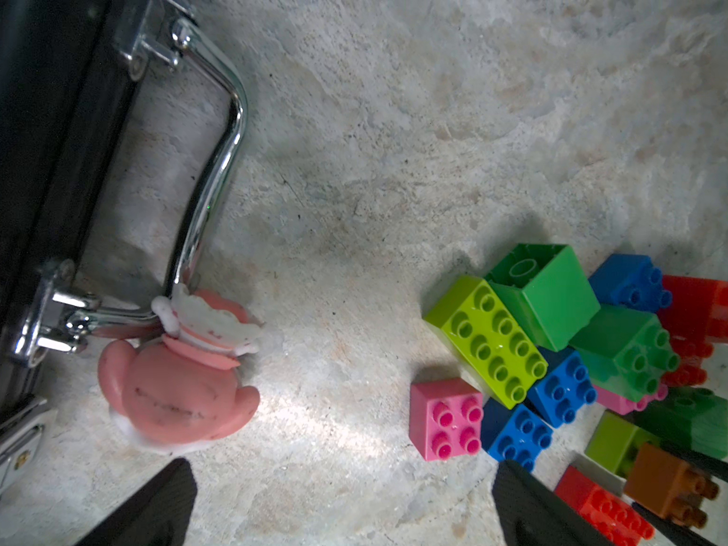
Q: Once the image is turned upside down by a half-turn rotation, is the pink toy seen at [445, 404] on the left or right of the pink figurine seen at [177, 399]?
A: Left
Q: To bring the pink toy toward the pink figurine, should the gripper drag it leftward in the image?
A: Yes
